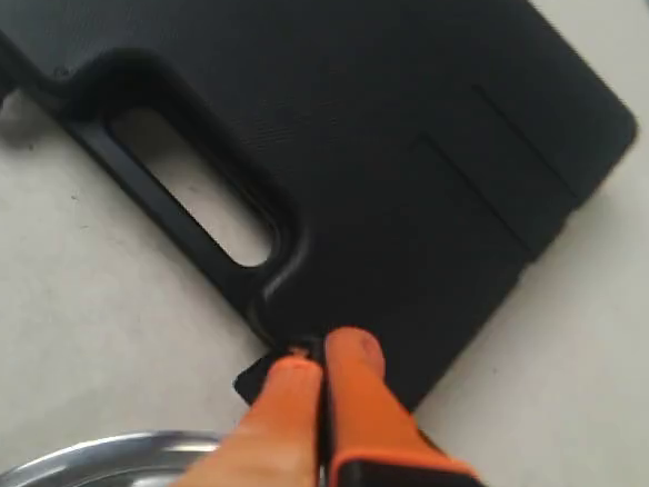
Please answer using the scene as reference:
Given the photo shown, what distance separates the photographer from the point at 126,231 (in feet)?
0.809

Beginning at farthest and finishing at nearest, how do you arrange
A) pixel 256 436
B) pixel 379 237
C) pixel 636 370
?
pixel 636 370
pixel 379 237
pixel 256 436

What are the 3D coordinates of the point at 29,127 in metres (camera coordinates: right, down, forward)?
(-0.129, -0.051, 0.242)

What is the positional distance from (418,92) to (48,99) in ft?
0.493

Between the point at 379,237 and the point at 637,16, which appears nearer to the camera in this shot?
the point at 379,237

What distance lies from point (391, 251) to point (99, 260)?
128 millimetres

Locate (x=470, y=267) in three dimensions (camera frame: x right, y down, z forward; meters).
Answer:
(0.063, 0.010, 0.236)

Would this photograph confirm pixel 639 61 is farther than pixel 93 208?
Yes

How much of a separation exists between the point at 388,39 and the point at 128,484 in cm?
21.5

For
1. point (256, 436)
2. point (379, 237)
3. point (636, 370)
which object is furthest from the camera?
point (636, 370)

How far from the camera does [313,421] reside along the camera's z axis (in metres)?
0.085

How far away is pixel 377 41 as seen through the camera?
23.9 centimetres

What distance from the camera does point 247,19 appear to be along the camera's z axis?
22.5 cm

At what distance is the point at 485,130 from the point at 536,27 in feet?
0.198

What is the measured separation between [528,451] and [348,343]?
0.233 m

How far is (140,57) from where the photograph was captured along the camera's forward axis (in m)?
0.212

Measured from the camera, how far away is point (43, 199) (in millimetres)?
241

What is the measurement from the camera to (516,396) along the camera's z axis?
300mm

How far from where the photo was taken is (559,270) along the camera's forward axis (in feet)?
1.027

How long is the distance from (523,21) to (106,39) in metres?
0.186

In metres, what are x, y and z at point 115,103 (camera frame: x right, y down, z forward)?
(-0.088, -0.059, 0.231)

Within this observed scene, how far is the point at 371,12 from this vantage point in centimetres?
24.0

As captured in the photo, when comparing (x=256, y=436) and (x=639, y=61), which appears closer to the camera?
(x=256, y=436)
